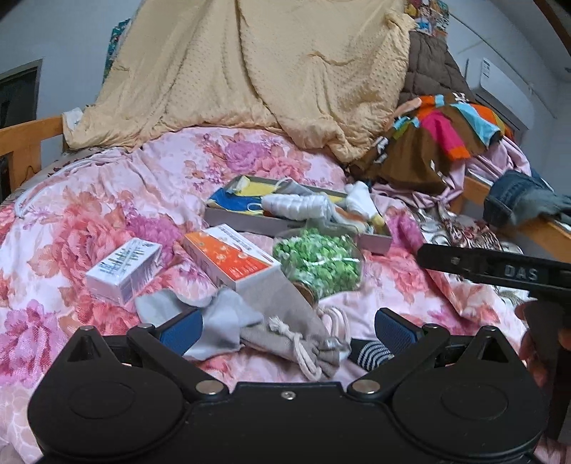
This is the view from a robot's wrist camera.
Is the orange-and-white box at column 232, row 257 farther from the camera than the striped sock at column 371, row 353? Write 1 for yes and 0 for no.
1
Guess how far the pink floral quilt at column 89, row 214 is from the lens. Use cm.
32 centimetres
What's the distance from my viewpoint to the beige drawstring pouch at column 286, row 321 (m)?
0.28 metres
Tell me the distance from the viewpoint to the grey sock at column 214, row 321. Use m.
0.22 metres
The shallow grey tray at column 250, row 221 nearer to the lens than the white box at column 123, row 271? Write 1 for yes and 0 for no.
0
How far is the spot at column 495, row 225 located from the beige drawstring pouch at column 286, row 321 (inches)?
20 inches
